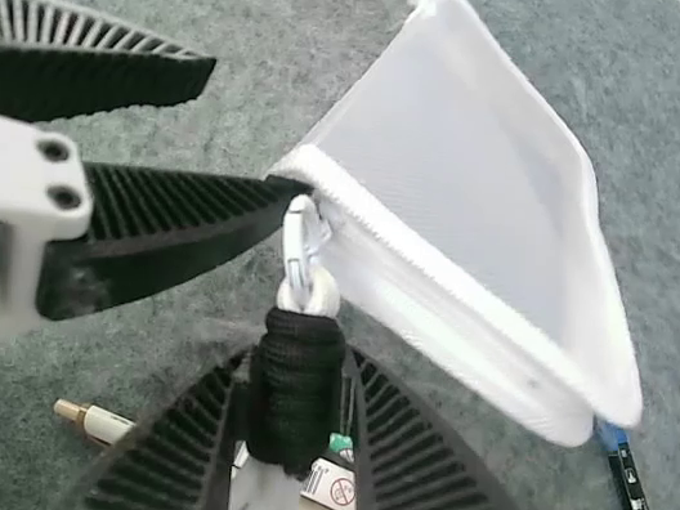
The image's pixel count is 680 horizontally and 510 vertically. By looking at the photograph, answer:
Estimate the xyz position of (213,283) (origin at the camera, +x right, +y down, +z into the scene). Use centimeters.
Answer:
(-5.8, 1.3, 26.4)

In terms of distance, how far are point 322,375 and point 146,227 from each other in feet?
0.161

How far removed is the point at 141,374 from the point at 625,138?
34.6cm

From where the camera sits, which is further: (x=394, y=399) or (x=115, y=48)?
(x=115, y=48)

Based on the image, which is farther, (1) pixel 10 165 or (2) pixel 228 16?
(2) pixel 228 16

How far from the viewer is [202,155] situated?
0.305m

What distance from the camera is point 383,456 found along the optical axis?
98 millimetres

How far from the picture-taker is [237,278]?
26.7 cm

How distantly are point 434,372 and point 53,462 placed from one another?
0.164 metres

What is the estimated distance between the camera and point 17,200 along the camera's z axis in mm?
99

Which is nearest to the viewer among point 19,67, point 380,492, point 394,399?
point 380,492

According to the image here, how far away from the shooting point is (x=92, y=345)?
0.802 ft

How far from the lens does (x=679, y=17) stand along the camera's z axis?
1.462ft

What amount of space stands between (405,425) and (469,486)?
18mm

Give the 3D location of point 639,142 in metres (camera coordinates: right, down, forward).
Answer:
(0.205, -0.077, 0.404)

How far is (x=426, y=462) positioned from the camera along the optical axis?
0.095 m

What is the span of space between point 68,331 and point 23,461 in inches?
2.09

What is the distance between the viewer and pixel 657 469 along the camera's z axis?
0.272 meters

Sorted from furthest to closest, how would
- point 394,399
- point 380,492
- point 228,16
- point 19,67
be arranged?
point 228,16
point 19,67
point 394,399
point 380,492

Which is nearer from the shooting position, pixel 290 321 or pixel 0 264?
pixel 0 264

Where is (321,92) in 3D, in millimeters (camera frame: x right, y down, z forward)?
(-11, -99, 353)

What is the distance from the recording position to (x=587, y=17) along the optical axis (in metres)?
0.438

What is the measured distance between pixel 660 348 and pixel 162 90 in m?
0.266
